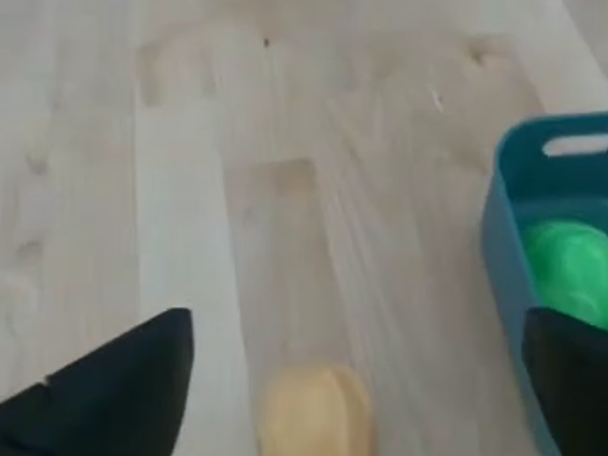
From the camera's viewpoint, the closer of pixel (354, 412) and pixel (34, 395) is pixel (34, 395).
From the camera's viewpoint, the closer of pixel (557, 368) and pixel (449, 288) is pixel (557, 368).
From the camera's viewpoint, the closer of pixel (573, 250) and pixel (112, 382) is pixel (112, 382).
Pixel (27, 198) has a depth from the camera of 30.2 cm.
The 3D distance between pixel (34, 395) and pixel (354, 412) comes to 16.0 cm.
